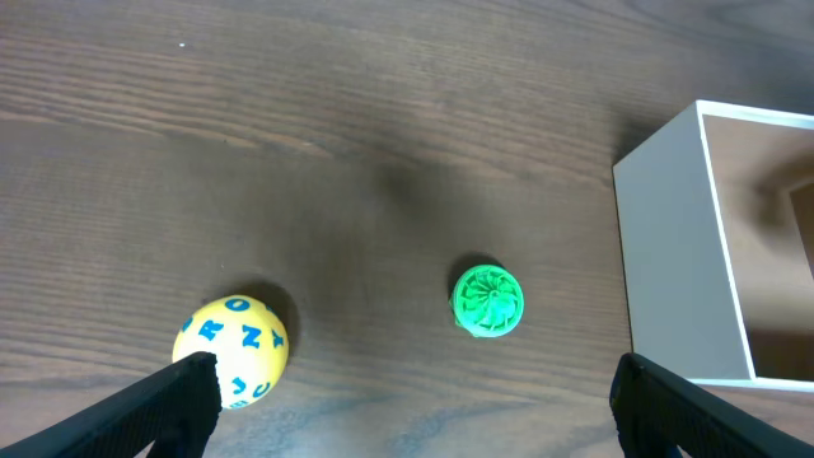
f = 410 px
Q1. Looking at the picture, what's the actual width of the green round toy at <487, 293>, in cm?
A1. It measures about 5.3 cm.

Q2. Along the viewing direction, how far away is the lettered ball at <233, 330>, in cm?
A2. Estimated at 23.5 cm.

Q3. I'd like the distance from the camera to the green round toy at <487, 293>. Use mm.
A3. Roughly 297 mm.

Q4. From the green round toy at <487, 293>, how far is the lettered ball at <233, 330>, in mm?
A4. It comes to 169 mm.

